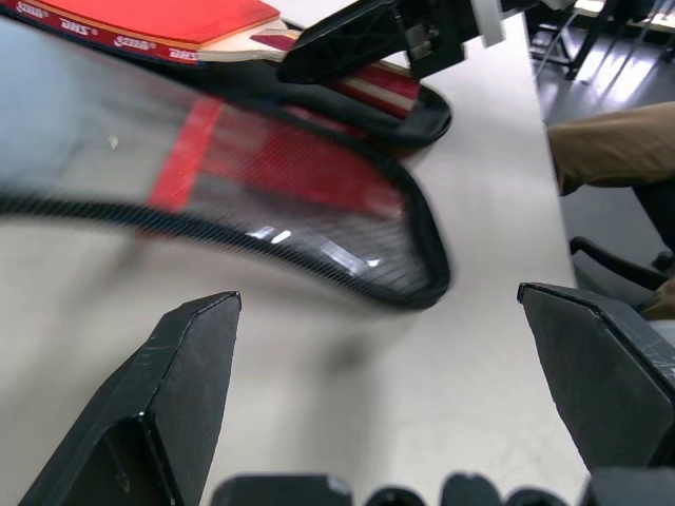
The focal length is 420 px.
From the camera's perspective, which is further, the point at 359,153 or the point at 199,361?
the point at 359,153

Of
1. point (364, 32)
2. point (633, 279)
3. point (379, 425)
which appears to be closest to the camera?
point (379, 425)

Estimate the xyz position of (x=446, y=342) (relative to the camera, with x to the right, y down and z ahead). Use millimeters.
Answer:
(39, 32, 156)

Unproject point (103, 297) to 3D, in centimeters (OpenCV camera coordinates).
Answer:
(-8.5, 1.5, 15.1)

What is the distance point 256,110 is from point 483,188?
0.410 feet

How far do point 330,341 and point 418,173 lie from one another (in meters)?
0.115

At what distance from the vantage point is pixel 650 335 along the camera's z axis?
0.229 ft

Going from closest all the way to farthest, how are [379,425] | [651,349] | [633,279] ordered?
[651,349]
[379,425]
[633,279]

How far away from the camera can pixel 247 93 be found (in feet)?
0.721

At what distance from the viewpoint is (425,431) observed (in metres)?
0.134

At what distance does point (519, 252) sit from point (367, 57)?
0.116 meters

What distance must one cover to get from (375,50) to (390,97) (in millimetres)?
27

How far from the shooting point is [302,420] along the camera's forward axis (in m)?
0.131

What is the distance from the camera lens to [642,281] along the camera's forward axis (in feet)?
3.134

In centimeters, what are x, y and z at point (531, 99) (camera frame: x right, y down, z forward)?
(13.6, -11.3, 30.0)

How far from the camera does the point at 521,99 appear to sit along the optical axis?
29.8 centimetres

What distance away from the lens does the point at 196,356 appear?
0.247 feet

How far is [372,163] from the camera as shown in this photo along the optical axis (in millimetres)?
206

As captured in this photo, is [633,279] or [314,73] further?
[633,279]

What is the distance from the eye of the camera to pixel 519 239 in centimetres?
19.9

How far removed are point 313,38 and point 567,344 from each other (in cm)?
17.4

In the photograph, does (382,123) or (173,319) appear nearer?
(173,319)
